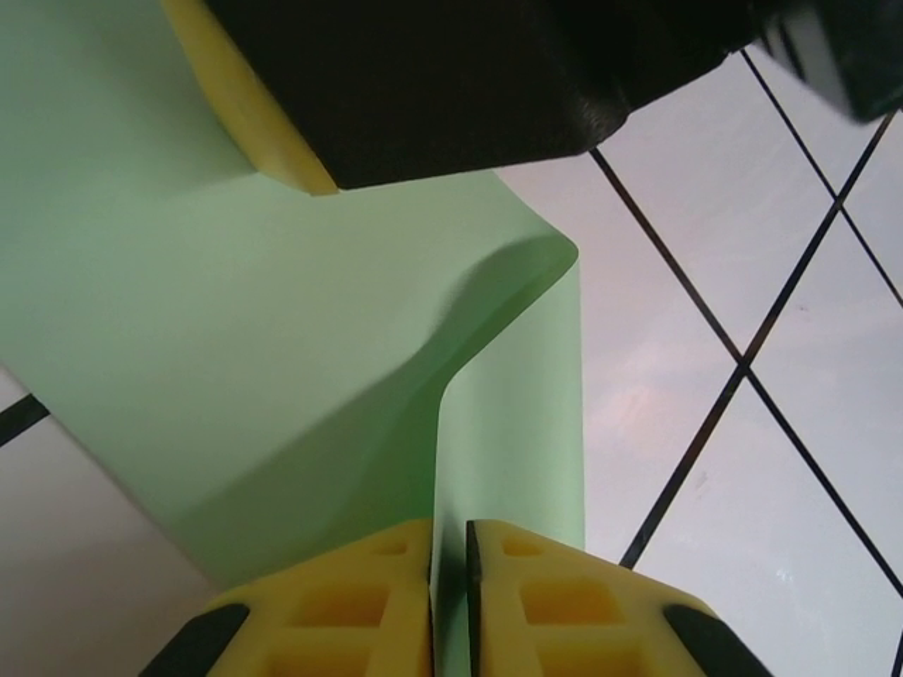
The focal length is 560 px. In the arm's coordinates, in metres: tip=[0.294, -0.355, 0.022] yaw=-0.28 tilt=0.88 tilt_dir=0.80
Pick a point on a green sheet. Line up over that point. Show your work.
Green sheet: at (264, 351)
Where the gripper would land: (455, 544)
Error right in the image ≈ -0.032 m
Error up in the image ≈ 0.032 m
Image right, in the arm's axes = (cos(yaw), sin(yaw)) = (cos(-0.28), sin(-0.28)) = (0.961, -0.276)
Image up, in the arm's axes = (-sin(yaw), cos(yaw)) = (0.276, 0.961)
Move = error right × image right + error up × image up = -0.032 × (0.961, -0.276) + 0.032 × (0.276, 0.961) = (-0.022, 0.040) m
Goal = tip + move = (0.294, -0.355) + (-0.022, 0.040) = (0.272, -0.315) m
Length of the move = √((-0.022)² + 0.040²) = 0.046 m
Lined up before moving (within 0.02 m)? 0.046 ≥ 0.02, so no
